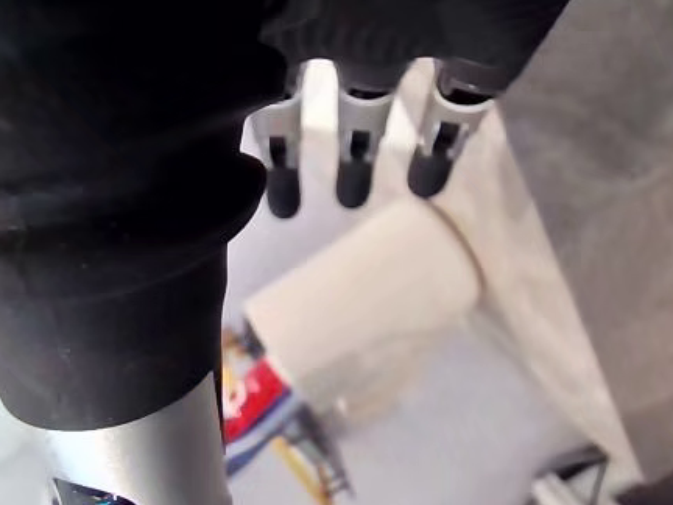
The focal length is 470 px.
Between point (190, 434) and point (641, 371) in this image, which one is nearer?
point (190, 434)

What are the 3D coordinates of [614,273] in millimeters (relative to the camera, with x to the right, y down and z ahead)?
(115, 9, 197)

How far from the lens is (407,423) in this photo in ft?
2.545

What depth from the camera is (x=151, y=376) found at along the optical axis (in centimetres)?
6.3

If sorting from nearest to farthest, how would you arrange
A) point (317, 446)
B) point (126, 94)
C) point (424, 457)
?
point (126, 94) → point (317, 446) → point (424, 457)

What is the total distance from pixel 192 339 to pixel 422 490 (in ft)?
2.917

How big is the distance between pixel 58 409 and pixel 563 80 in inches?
6.86

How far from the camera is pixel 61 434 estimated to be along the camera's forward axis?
64 mm

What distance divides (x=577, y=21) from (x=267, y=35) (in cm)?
13.2

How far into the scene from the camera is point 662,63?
0.559 ft

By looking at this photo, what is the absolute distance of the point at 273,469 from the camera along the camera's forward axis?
74.7 centimetres

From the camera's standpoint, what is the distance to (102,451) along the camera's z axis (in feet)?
0.216

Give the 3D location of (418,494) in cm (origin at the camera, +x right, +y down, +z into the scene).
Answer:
(14.7, 43.8, 83.3)

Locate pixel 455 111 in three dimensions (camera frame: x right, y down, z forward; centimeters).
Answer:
(3.3, -3.9, 13.1)

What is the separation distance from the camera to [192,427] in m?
0.072

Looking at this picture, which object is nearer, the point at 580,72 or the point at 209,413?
the point at 209,413

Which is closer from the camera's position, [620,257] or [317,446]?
[620,257]

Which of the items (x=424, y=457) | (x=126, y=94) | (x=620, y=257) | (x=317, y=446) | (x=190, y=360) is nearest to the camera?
(x=126, y=94)

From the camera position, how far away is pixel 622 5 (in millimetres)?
160

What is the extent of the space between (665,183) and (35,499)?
91.3 cm

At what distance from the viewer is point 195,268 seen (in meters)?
0.059

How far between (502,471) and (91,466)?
0.937 metres

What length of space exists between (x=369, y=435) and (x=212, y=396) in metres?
0.751
